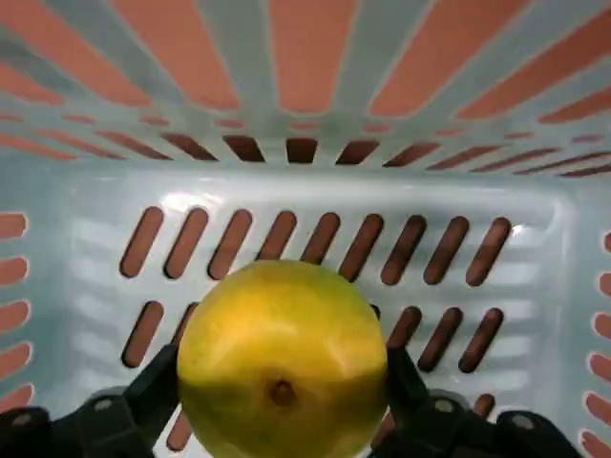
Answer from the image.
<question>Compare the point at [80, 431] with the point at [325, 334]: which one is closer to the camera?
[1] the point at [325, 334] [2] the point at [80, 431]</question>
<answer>2</answer>
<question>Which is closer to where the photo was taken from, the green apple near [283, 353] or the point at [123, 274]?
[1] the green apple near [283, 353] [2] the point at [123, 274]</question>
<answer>1</answer>
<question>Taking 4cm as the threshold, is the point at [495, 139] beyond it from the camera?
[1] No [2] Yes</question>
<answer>2</answer>
